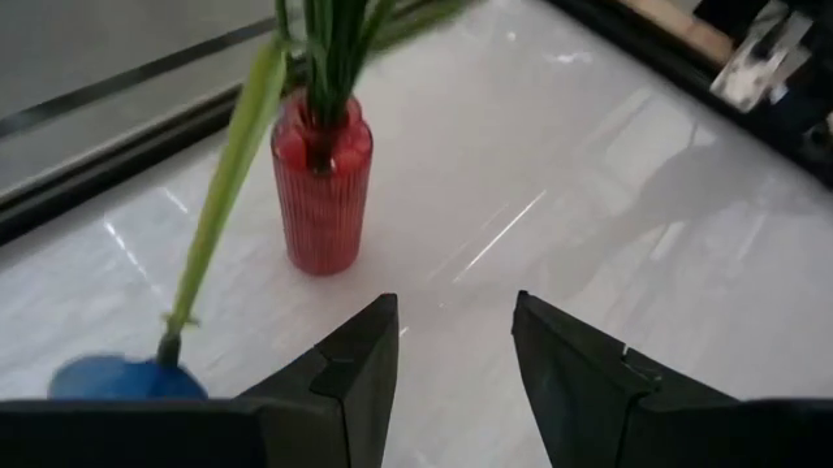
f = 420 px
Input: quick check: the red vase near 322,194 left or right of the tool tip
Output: Easy: left.
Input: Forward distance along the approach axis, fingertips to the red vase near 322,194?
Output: About 113mm.
